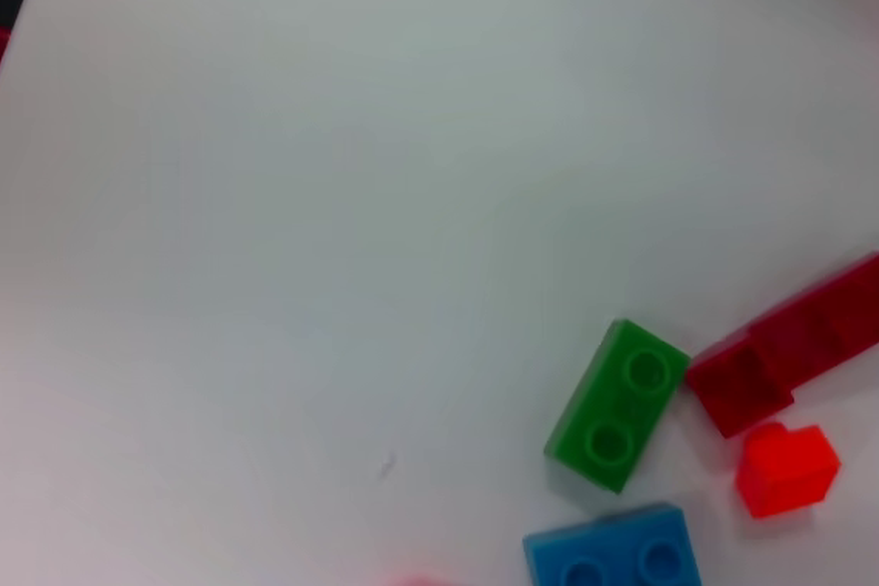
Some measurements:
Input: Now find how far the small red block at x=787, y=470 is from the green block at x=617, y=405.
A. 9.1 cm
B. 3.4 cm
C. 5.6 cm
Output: B
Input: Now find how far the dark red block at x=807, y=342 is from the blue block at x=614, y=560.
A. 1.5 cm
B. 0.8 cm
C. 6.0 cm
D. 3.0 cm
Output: C
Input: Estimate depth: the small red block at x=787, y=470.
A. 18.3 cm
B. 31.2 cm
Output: A
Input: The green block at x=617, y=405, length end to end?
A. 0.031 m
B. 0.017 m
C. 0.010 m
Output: A
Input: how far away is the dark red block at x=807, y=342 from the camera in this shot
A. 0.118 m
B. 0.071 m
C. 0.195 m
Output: C
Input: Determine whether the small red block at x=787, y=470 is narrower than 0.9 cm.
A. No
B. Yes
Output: A
